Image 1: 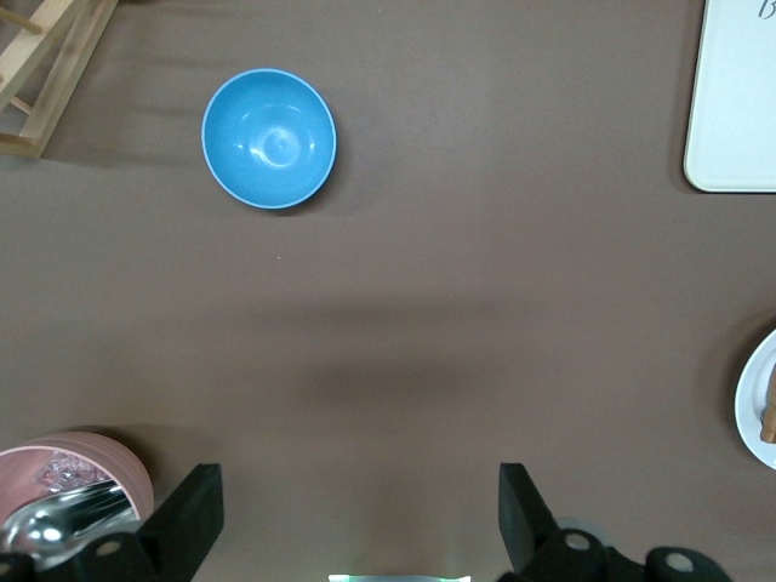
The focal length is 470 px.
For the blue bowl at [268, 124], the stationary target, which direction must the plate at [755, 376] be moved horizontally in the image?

left

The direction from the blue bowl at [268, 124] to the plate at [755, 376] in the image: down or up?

down

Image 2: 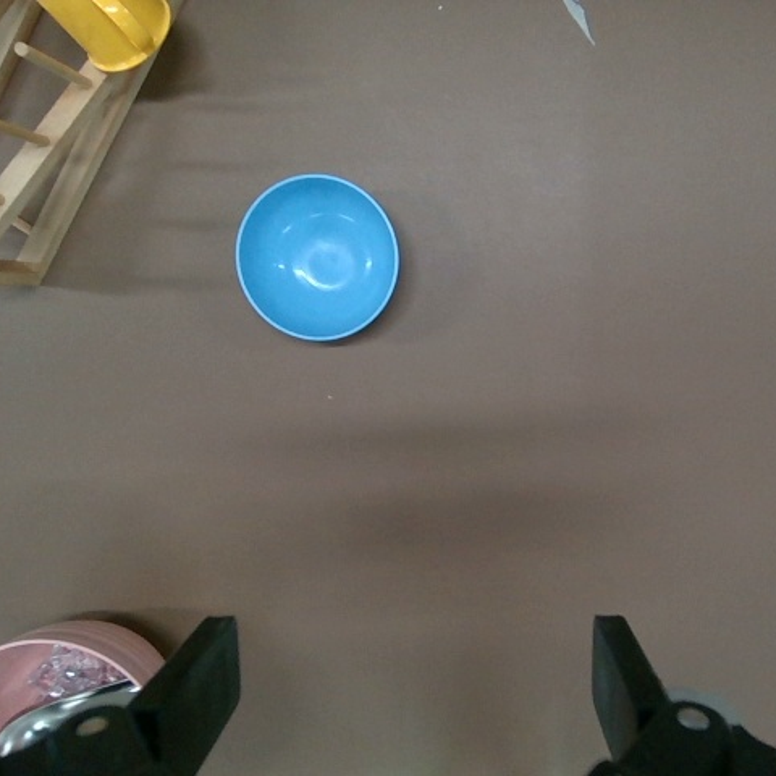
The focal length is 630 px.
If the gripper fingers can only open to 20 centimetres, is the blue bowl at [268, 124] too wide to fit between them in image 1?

no

